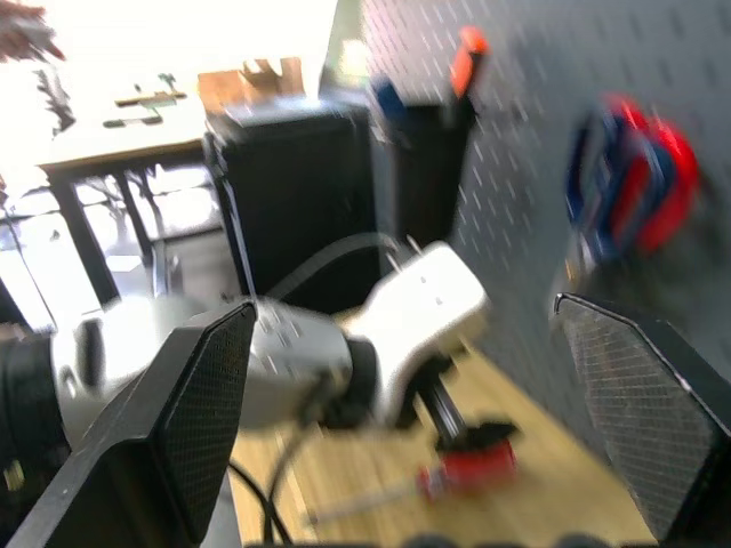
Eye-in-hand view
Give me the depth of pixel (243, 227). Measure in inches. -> 29.4
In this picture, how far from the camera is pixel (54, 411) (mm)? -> 185
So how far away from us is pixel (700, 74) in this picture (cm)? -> 22.3
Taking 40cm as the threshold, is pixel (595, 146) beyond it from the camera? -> No.
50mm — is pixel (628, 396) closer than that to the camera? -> No.
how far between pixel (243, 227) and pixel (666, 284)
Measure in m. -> 0.616
